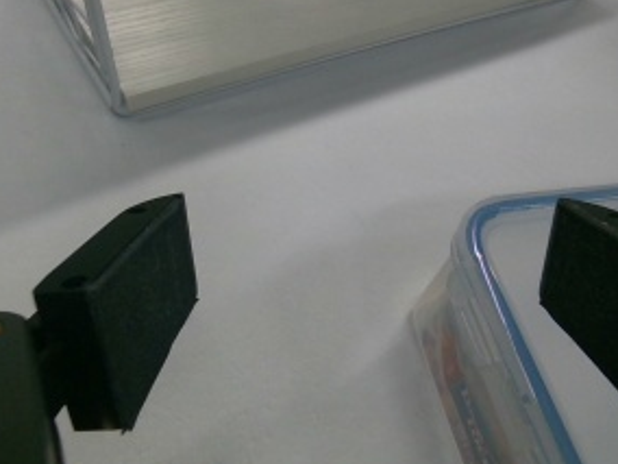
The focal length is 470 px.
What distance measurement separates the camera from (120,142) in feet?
0.744

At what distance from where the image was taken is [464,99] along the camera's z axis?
289 millimetres

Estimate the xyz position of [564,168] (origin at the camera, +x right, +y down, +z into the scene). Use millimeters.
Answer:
(151, -37, 270)

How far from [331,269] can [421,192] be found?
6.9 centimetres

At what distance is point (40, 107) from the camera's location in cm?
23.0

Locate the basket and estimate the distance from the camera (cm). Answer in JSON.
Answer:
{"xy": [312, 29], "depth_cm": 27.8}

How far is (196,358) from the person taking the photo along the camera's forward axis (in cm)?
17.7

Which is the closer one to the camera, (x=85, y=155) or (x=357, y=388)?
(x=357, y=388)

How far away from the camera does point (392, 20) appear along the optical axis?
297 millimetres

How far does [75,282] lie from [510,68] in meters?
0.321

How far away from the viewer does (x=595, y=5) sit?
0.388m

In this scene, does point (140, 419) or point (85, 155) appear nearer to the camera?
point (140, 419)

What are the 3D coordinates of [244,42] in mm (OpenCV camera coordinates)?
(-35, -104, 262)

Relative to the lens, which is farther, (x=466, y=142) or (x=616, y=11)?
(x=616, y=11)

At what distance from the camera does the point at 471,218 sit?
15.3cm

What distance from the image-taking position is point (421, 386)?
0.605 feet

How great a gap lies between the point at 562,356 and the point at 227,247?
155mm

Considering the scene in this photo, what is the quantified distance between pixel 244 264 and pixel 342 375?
61 millimetres
